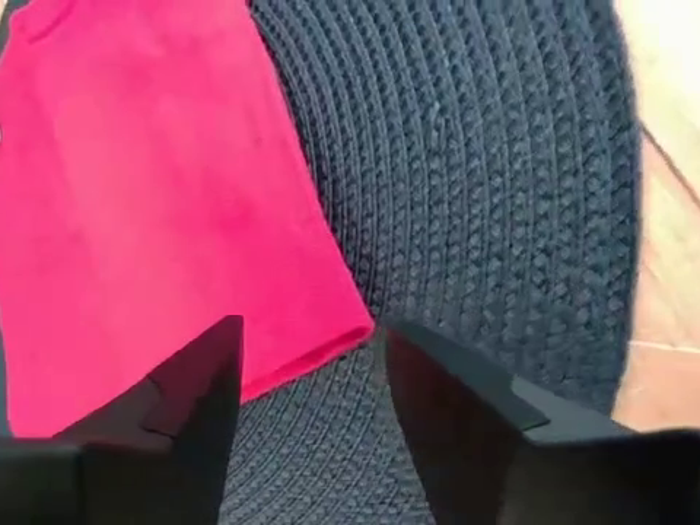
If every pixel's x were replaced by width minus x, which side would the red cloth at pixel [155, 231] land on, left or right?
Right

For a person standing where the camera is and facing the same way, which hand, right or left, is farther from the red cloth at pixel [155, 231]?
Right

